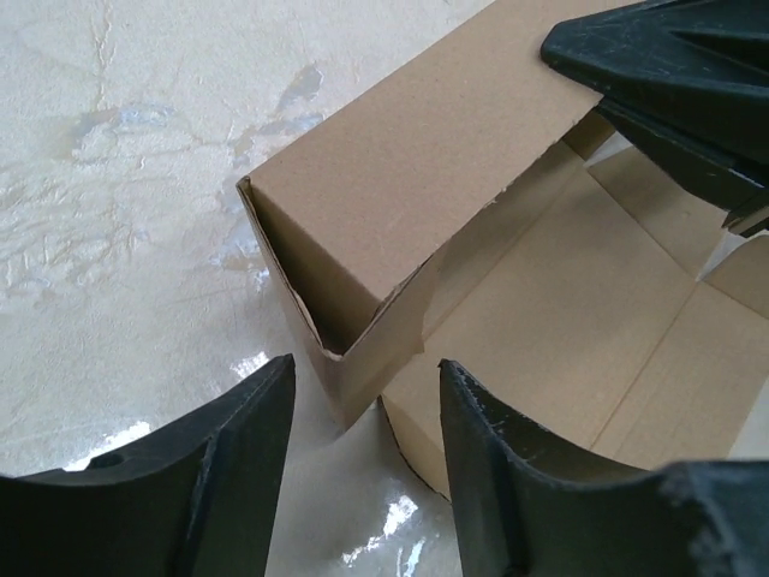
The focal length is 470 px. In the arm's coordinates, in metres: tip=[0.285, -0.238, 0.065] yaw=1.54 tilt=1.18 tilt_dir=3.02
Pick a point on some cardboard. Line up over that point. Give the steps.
Cardboard: pixel (358, 207)
Going straight down, the gripper lands at: (365, 370)
Error right in the picture ≈ -0.010 m
Error up in the picture ≈ 0.035 m
Picture right, in the arm's axes = (cos(yaw), sin(yaw)) = (cos(1.54), sin(1.54)) = (0.031, 1.000)
Picture up, in the arm's axes = (-sin(yaw), cos(yaw)) = (-1.000, 0.031)
Move = error right × picture right + error up × picture up = -0.010 × (0.031, 1.000) + 0.035 × (-1.000, 0.031) = (-0.035, -0.009) m
New position = tip + move = (0.285, -0.238) + (-0.035, -0.009) = (0.250, -0.247) m
Length of the move = √((-0.035)² + (-0.009)²) = 0.036 m
Lined up before moving (within 0.02 m)? 0.036 ≥ 0.02, so no
